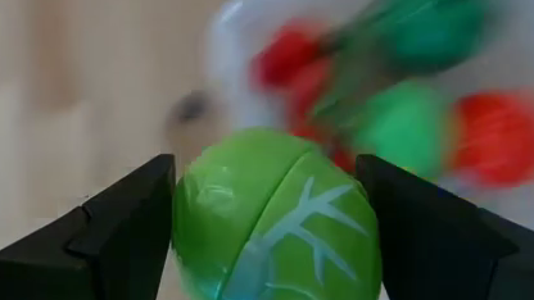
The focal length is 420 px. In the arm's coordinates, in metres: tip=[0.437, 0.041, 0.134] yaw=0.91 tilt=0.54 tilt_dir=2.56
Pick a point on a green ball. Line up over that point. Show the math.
Green ball: at (274, 228)
Going straight down, the gripper lands at: (274, 176)
Gap right in the image ~ -0.001 m
Gap up in the image ~ -0.011 m
Image right, in the arm's axes = (cos(yaw), sin(yaw)) = (cos(0.91), sin(0.91)) = (0.614, 0.790)
Image up, in the arm's axes = (-sin(yaw), cos(yaw)) = (-0.790, 0.614)
Move = gap right * image right + gap up * image up = -0.001 * (0.614, 0.790) + (-0.011) * (-0.790, 0.614) = (0.008, -0.008) m
New position = tip + move = (0.437, 0.041) + (0.008, -0.008) = (0.445, 0.033) m
Distance to move = sqrt(0.008**2 + (-0.008)**2) = 0.011 m
Lined up to begin with (within 0.02 m)? 0.011 < 0.02, so yes
